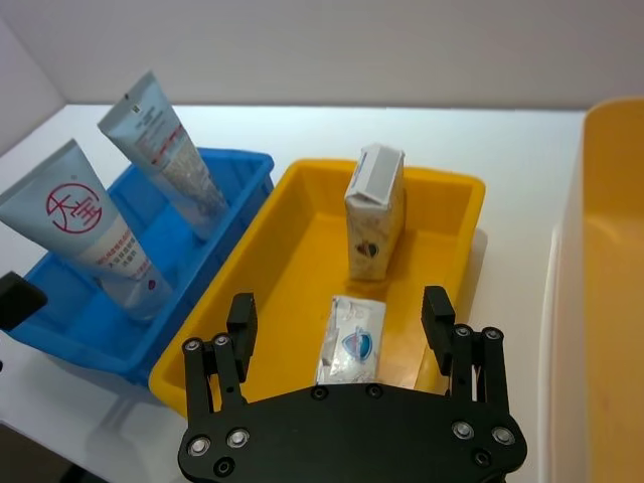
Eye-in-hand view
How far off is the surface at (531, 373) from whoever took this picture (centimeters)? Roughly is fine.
Roughly 28cm from the viewpoint.
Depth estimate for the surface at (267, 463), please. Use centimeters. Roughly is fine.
Its depth is about 10cm.
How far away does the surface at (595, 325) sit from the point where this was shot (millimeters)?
About 295mm.
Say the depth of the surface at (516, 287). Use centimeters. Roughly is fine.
Its depth is about 33cm.
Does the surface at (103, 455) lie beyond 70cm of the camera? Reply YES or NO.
NO.
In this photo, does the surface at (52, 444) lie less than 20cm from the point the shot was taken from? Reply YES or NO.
NO.
